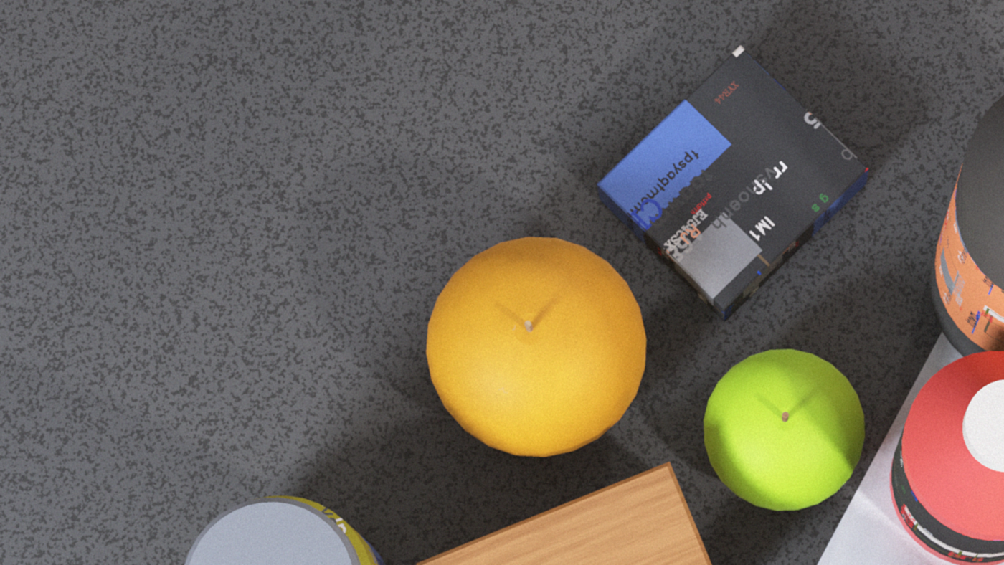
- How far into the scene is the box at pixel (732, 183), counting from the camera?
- 119.0 cm
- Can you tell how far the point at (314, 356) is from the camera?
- 122.0 cm
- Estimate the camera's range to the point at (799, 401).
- 114.5 cm
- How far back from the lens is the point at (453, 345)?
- 114.7 cm
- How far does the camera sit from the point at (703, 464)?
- 120.0 cm
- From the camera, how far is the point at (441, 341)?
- 115.3 cm
